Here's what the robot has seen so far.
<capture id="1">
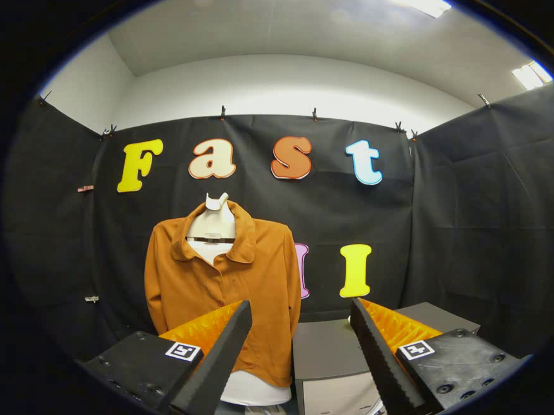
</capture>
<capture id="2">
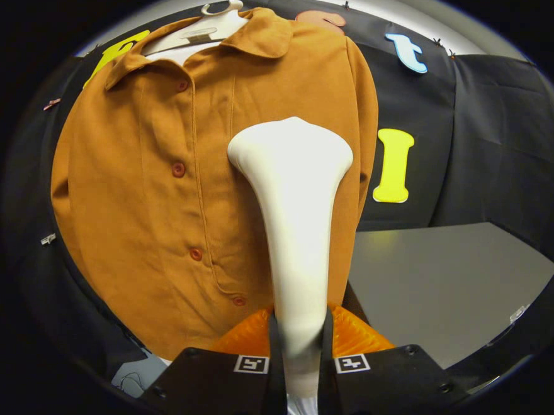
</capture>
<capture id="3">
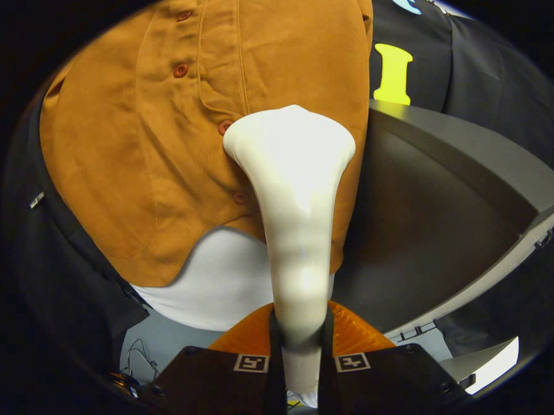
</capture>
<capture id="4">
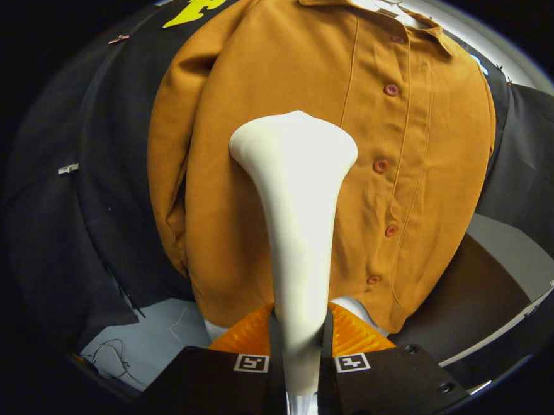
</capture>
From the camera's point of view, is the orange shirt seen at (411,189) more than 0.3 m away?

Nope.

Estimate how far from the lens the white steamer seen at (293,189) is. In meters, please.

0.112 m.

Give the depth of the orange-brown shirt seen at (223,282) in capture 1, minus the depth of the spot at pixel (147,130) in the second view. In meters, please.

0.306 m.

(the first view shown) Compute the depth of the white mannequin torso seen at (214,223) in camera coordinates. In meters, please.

0.523 m.

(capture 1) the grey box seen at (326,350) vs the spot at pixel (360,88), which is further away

The spot at pixel (360,88).

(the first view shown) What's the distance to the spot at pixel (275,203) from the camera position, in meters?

0.948 m.

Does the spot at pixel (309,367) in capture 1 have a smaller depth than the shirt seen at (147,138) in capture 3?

Nope.

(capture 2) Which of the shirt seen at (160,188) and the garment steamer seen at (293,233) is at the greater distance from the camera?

The shirt.

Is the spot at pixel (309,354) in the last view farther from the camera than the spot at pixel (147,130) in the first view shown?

Nope.

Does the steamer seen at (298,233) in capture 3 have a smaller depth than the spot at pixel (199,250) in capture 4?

Yep.

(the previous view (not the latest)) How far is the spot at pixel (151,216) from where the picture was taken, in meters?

0.186 m.

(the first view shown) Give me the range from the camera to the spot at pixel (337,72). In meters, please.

1.157 m.

